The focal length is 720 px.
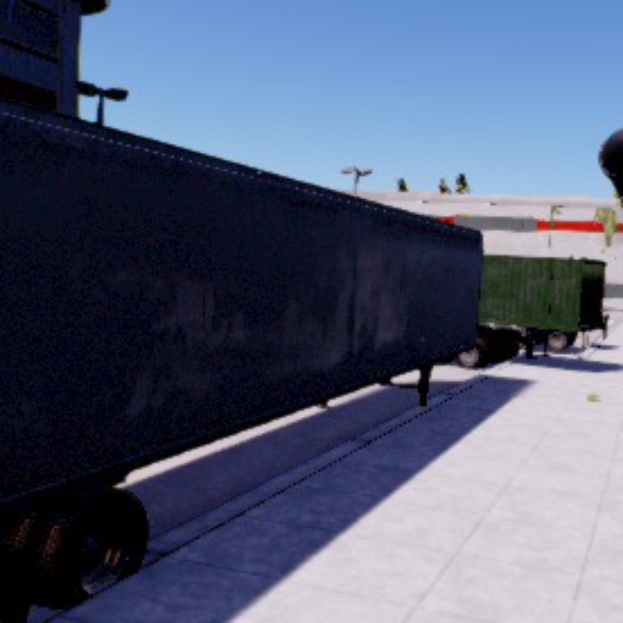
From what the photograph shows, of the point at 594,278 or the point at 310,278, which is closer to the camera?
the point at 310,278

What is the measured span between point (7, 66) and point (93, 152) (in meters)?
28.8

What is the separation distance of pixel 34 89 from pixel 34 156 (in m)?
29.9

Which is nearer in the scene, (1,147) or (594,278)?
(1,147)

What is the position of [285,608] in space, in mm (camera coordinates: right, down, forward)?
(-166, 2431, 6049)

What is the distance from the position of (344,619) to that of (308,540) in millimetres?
1706

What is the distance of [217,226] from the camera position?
7520 millimetres

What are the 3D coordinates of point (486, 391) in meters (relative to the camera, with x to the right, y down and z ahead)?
(4.20, 1.91, 16.65)

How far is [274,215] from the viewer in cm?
846

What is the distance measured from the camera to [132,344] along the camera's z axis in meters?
6.56

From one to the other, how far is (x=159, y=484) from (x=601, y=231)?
67026mm

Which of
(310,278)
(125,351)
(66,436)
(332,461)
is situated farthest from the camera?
(332,461)

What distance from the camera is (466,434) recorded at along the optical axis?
40.2ft

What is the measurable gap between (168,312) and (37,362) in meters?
1.46

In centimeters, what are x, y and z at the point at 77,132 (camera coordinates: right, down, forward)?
(-168, -134, 586)

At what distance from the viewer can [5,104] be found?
536cm

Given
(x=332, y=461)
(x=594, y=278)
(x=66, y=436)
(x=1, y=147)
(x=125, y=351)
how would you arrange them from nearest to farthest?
(x=1, y=147)
(x=66, y=436)
(x=125, y=351)
(x=332, y=461)
(x=594, y=278)

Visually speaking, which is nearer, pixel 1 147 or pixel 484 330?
pixel 1 147

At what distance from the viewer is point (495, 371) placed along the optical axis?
19.9m

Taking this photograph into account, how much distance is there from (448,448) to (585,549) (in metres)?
4.22

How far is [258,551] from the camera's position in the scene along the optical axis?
7227mm

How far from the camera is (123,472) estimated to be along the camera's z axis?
657cm

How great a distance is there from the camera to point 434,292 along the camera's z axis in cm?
1407
